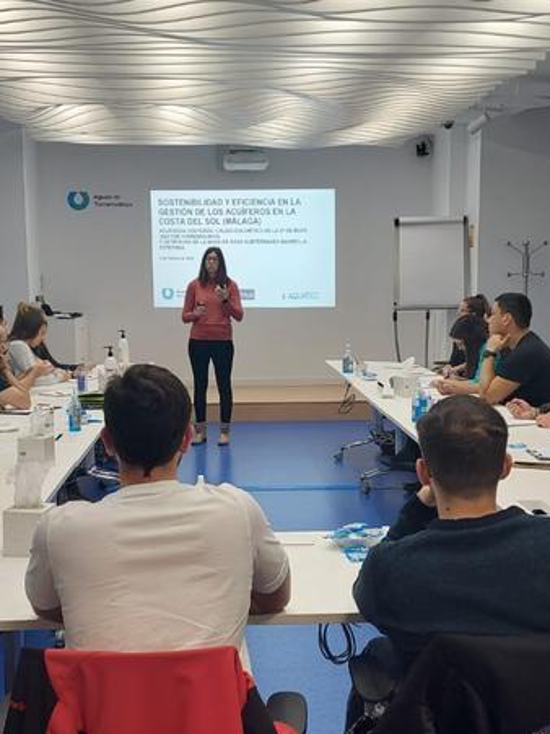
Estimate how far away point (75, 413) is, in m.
4.977
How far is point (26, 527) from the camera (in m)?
2.711
